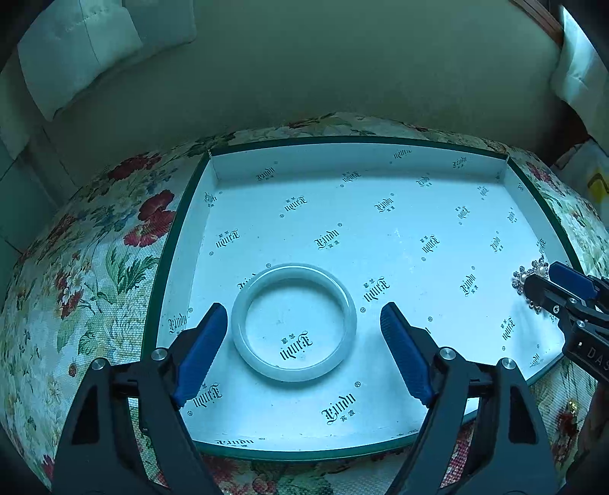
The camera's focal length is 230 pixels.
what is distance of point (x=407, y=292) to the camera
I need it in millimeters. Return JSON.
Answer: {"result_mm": 137}
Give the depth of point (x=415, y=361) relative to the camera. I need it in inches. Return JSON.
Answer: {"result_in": 2.9}
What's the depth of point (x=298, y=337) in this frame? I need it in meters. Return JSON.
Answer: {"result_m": 0.124}
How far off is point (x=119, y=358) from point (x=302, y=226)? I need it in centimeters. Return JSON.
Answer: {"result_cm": 17.0}
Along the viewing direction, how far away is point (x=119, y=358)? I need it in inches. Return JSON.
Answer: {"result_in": 4.4}
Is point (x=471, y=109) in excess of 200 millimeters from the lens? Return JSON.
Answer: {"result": true}
